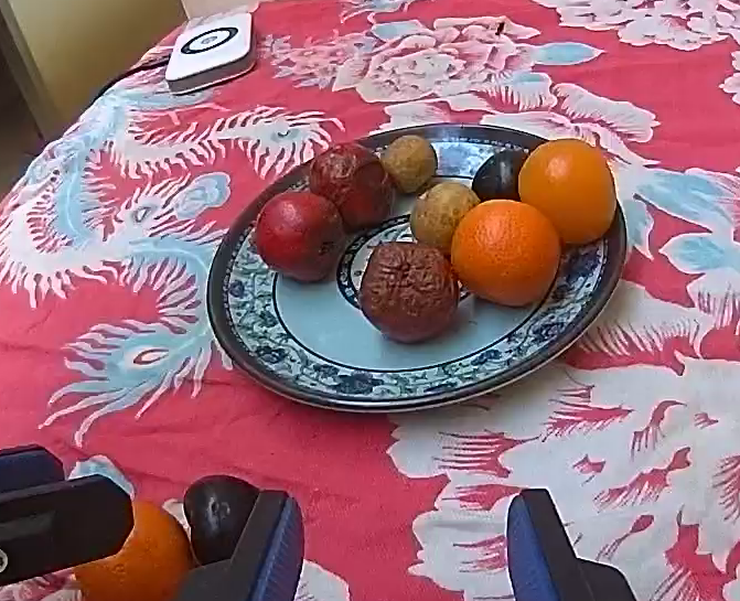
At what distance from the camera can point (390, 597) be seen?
0.160m

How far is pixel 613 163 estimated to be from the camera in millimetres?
270

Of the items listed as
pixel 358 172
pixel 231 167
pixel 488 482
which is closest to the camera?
pixel 488 482

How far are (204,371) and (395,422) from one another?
75mm

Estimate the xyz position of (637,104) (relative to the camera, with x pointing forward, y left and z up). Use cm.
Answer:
(30.2, -12.8, 9.7)

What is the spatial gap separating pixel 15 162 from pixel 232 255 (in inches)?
74.05

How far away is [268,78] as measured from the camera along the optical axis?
406 mm

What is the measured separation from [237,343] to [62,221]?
0.594 ft

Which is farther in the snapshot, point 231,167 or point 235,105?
point 235,105

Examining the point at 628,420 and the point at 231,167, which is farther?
the point at 231,167

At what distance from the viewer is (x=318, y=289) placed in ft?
0.809

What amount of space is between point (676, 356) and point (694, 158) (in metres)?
0.117

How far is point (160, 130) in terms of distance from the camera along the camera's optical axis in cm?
37.5

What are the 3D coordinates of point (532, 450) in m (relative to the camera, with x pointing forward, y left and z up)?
(0.183, -0.045, -0.042)

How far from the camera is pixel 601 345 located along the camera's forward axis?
0.201 metres

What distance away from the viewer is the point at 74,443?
0.222m

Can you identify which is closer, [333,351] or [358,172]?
[333,351]

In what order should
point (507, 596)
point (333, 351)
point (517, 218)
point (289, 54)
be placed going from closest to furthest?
point (507, 596) < point (517, 218) < point (333, 351) < point (289, 54)

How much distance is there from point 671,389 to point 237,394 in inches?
5.41

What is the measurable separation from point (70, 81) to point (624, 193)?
1.568m

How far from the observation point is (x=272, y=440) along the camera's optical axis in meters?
0.205

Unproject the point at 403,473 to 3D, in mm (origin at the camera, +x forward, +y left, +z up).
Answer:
(188, -9, -49)

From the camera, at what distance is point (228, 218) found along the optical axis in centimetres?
30.1
